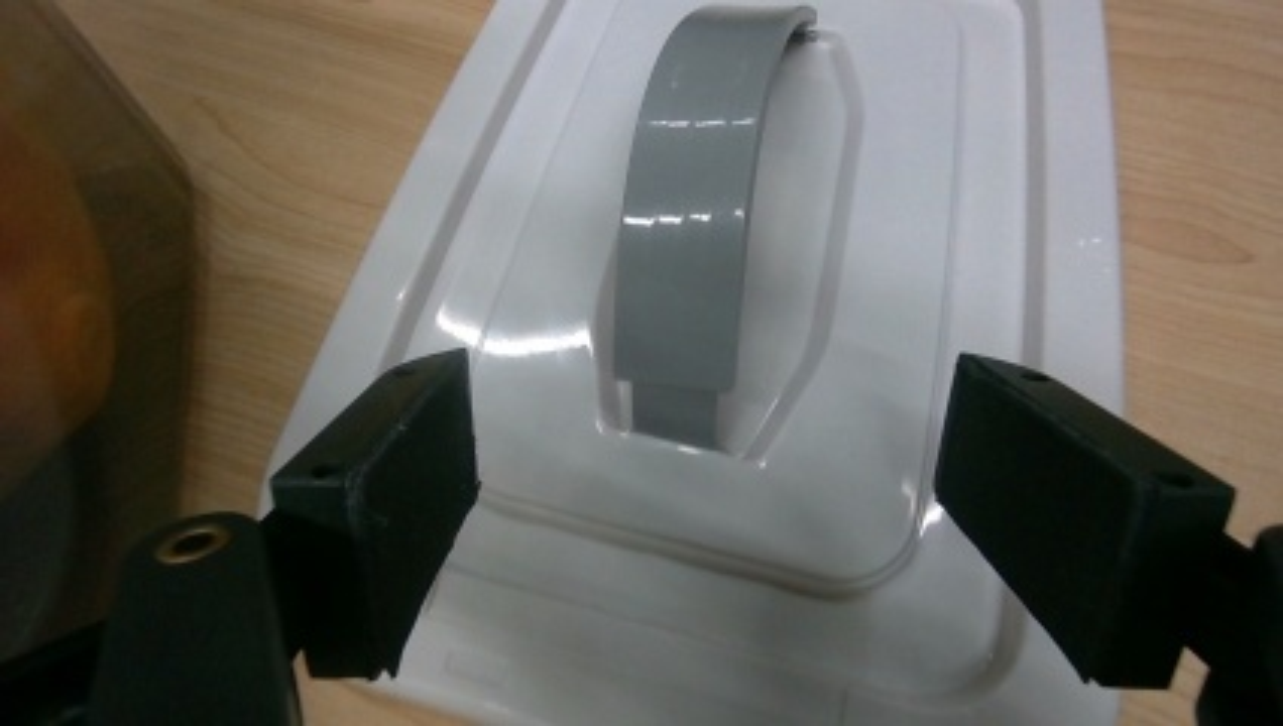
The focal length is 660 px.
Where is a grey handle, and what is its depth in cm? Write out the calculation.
Position in the image: (697, 228)
Endpoints: (623, 198), (744, 225)
Size in the image = sqrt((744 - 623)**2 + (225 - 198)**2) = 124 px
Real size ~ 2.3 cm
Depth = focal length * real size / size in the image = 660 * 2.3 / 124 = 12.2 cm
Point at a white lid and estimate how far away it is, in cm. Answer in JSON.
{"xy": [1042, 228], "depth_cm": 15.8}
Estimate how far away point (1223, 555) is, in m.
0.064
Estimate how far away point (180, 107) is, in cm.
20.0
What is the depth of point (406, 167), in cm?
17.5
